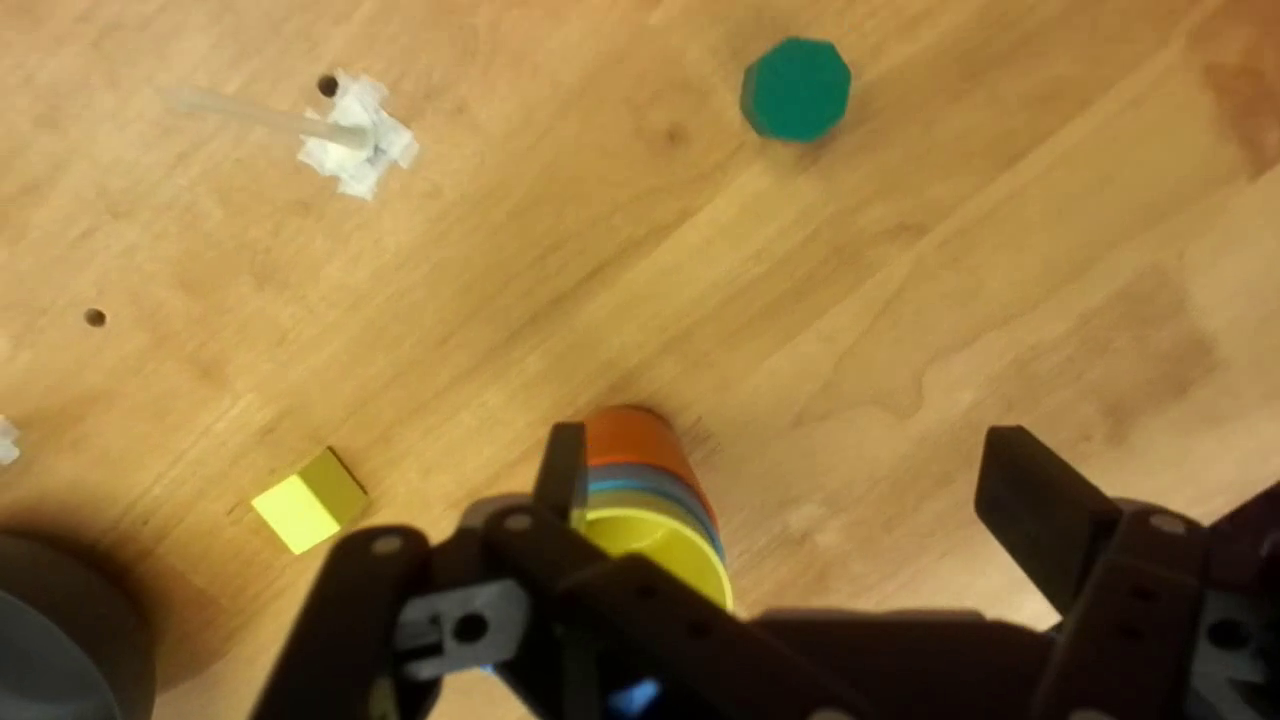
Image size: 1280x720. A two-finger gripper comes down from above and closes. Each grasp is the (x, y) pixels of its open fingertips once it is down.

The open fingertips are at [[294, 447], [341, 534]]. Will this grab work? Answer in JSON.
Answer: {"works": true}

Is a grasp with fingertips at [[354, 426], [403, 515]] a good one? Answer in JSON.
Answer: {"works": false, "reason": "misses"}

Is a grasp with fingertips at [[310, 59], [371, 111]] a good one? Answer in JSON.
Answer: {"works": false, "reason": "misses"}

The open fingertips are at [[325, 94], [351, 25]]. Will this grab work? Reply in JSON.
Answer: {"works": false, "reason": "misses"}

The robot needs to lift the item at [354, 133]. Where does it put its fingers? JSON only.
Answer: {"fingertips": [[310, 163], [333, 94]]}

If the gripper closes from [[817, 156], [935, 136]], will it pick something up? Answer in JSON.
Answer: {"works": false, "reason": "finger_hits_object"}

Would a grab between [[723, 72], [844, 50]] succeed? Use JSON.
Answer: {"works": true}

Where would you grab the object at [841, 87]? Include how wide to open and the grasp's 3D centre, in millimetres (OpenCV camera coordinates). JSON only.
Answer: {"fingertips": [[775, 19], [799, 164]], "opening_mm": 59, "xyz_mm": [61, -115, 312]}

